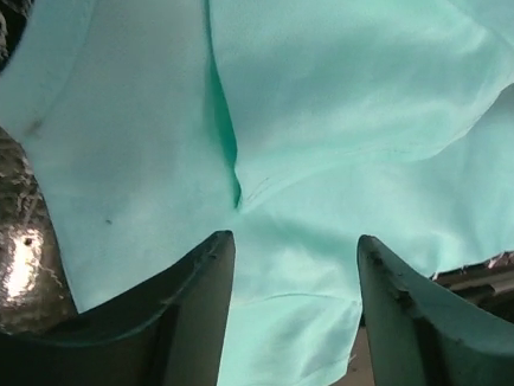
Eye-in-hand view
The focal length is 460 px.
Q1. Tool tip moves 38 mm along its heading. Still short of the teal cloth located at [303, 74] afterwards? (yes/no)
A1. yes

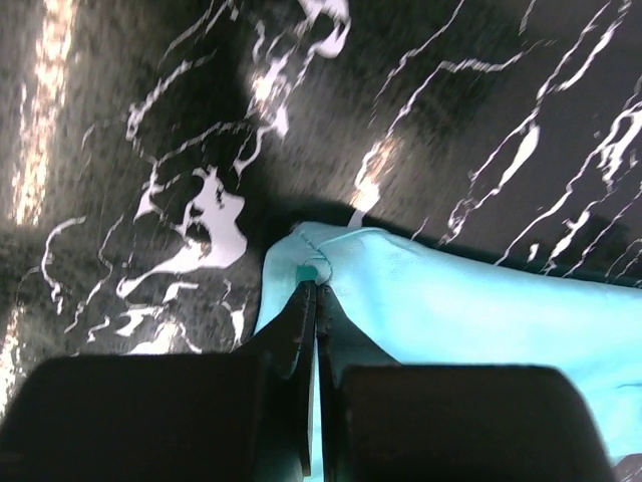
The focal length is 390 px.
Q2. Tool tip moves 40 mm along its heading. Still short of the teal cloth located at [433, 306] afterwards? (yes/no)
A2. no

